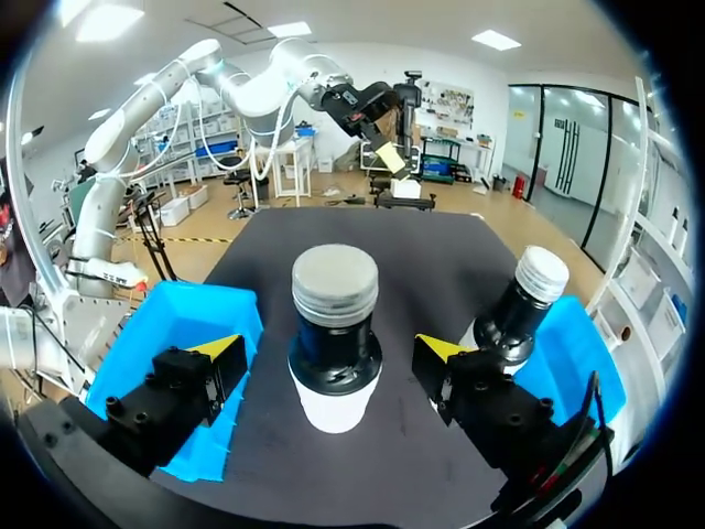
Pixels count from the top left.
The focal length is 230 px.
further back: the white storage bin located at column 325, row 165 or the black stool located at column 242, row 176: The white storage bin
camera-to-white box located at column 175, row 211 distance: 219.0 cm
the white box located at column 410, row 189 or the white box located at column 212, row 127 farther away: The white box located at column 212, row 127
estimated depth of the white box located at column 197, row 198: 259.6 cm
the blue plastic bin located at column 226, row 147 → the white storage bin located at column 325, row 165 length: 186.0 cm
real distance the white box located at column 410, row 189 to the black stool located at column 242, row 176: 179.6 cm
